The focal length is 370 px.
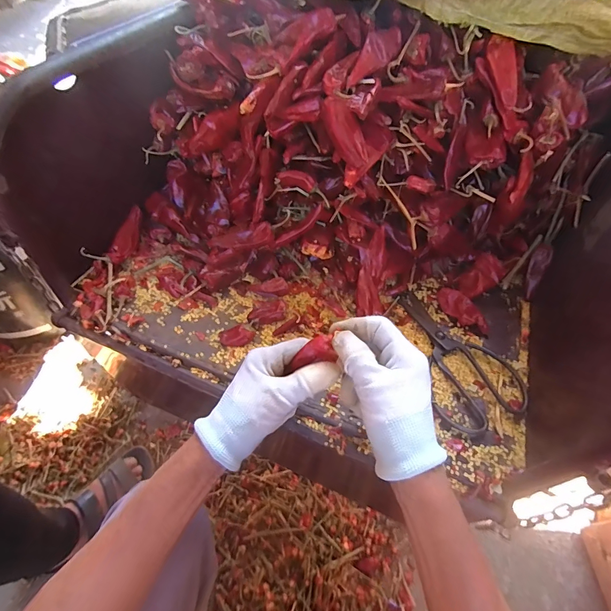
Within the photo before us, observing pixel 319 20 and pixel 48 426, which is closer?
pixel 319 20

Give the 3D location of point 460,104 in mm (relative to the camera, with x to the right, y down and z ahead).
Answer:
(181, -236, 433)

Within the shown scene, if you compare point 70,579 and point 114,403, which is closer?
point 70,579

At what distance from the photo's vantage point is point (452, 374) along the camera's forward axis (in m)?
0.416

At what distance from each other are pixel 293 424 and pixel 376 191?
0.952ft

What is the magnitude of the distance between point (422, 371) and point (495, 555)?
64.1 cm

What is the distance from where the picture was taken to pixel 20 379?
2.638 ft

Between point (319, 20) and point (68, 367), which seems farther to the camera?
point (68, 367)

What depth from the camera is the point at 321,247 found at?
0.461 m

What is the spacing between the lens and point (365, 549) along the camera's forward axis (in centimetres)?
68.3

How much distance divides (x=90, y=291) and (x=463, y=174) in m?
0.465

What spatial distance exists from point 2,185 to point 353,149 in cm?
32.8

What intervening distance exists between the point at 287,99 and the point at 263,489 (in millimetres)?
653

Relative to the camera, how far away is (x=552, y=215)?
48.0cm

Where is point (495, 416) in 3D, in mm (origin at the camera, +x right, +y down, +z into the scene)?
(200, 117, 389)

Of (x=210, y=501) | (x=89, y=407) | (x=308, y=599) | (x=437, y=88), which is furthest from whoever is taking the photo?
(x=89, y=407)

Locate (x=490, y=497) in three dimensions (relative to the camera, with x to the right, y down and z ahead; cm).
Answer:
(17.1, 17.7, 34.1)

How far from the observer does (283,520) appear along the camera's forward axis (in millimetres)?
671

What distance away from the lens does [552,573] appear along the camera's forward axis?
69.1 centimetres

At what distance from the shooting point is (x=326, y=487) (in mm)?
733

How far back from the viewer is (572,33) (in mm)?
391

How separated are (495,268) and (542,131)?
0.540 feet

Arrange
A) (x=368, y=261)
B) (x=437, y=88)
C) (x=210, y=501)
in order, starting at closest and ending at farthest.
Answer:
(x=437, y=88) < (x=368, y=261) < (x=210, y=501)
